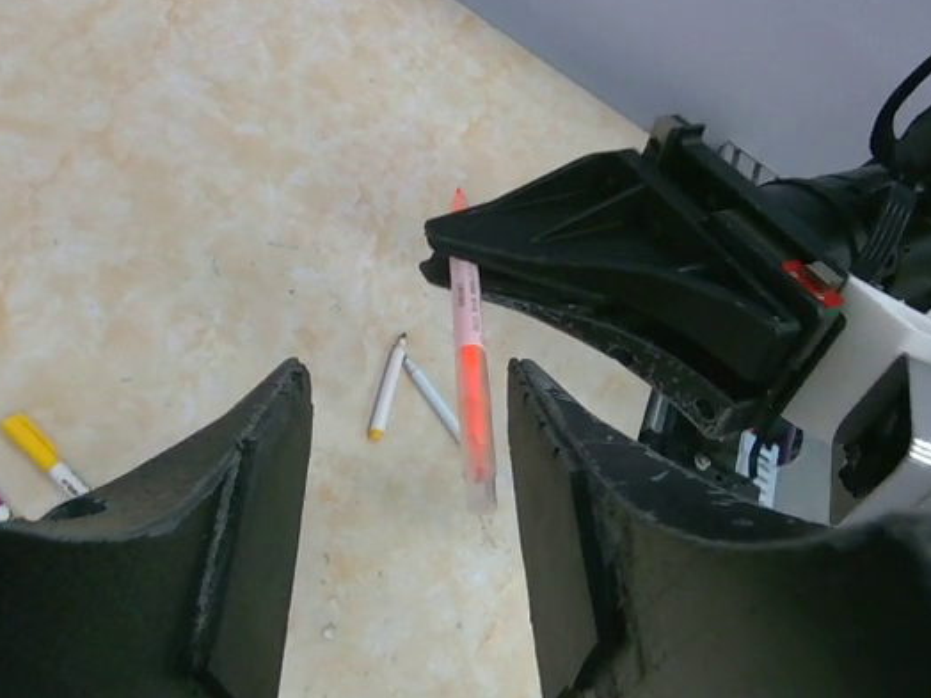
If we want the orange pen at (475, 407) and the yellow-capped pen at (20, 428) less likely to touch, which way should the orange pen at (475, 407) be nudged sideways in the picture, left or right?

right

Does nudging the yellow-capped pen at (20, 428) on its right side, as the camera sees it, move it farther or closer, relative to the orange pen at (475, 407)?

farther

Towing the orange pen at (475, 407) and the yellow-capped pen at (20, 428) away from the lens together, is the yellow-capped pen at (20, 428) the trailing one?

no

